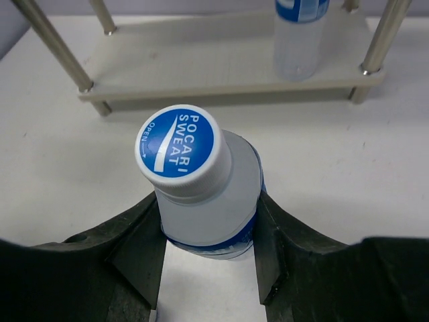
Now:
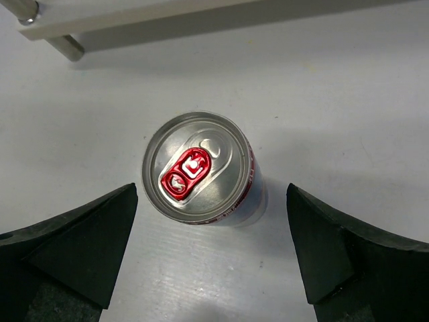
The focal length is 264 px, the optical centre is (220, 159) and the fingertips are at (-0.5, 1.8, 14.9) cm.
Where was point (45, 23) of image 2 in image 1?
[95, 93]
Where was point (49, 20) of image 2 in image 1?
[97, 92]
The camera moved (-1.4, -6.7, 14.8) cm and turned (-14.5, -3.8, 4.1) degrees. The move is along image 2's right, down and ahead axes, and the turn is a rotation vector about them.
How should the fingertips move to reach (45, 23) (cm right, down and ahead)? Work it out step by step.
Same point in image 1: (95, 93)
Lens distortion: small
Corrected for the turn = (95, 93) rotated by (14.5, 3.8, -4.1) degrees = (98, 29)
Parallax in x = 98 - 45 = 53 px
Pixels from centre = 98 - 220 = -122 px
Depth = (focal length * move right - pixels from centre * move ahead) / parallax = (264 * (-1.4) - (-122) * 14.8) / 53 = (-369.6 - (-1805.6)) / 53 = 1436 / 53 = 27.1 cm
Right of the camera ≈ -18.1 cm
Down from the camera ≈ -14.2 cm
From the fingertips = (right, down, depth) - fingertips = (-18.1, -14.2, 27.1) - (-0.5, 1.8, 14.9) = (-17.6, -16.0, 12.2) cm
Is that point where the fingertips would close? no
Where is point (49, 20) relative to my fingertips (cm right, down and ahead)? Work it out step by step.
Same point in image 1: (97, 92)
Lens distortion: small
Corrected for the turn = (97, 92) rotated by (14.5, 3.8, -4.1) degrees = (100, 27)
Parallax in x = 100 - 49 = 51 px
Pixels from centre = 100 - 220 = -120 px
Depth = (focal length * move right - pixels from centre * move ahead) / parallax = (264 * (-1.4) - (-120) * 14.8) / 51 = (-369.6 - (-1776)) / 51 = 1406.4 / 51 = 27.6 cm
Right of the camera ≈ -18.1 cm
Down from the camera ≈ -14.8 cm
From the fingertips = (right, down, depth) - fingertips = (-18.1, -14.8, 27.6) - (-0.5, 1.8, 14.9) = (-17.6, -16.6, 12.7) cm
Is that point where the fingertips would close? no
